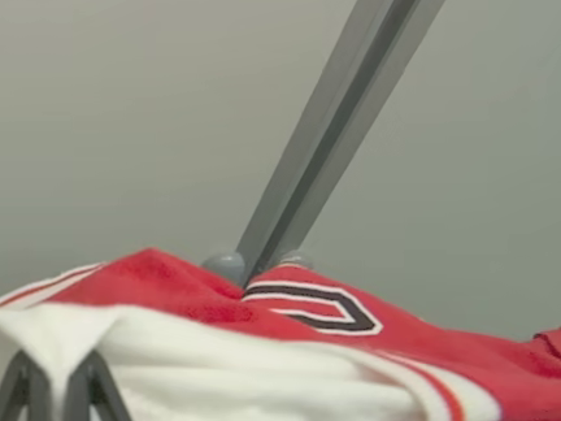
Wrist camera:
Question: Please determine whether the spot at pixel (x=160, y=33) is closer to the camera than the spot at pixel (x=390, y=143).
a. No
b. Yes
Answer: b

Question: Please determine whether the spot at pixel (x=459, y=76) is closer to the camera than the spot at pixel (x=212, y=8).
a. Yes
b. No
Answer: b

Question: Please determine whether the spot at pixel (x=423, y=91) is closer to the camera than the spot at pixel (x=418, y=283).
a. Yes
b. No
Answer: a

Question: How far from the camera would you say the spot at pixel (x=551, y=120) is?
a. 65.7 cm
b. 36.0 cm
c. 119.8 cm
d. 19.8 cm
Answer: a

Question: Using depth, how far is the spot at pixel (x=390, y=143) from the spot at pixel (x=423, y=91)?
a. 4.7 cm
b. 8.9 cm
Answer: a

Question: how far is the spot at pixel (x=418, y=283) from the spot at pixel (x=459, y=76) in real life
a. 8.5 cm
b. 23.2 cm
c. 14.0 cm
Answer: b

